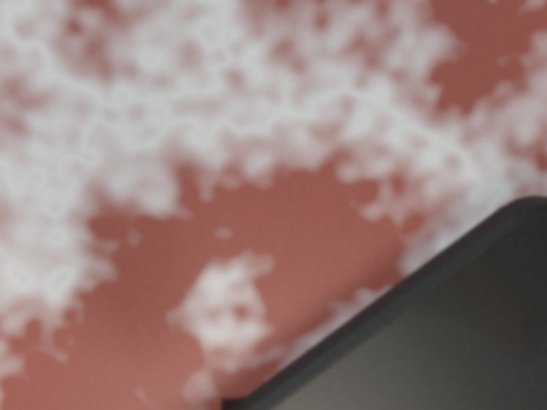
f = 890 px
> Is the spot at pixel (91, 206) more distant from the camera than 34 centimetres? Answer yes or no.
No
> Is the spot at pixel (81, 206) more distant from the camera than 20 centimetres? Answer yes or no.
No
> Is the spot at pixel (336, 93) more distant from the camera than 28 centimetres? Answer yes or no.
No
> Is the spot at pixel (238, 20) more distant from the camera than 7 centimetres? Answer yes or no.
Yes
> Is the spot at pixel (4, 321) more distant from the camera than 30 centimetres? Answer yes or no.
No
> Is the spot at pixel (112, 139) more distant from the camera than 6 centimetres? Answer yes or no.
Yes
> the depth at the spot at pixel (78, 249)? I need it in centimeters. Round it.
Looks like 15 centimetres.
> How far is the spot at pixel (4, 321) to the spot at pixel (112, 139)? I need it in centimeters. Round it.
It comes to 4 centimetres.
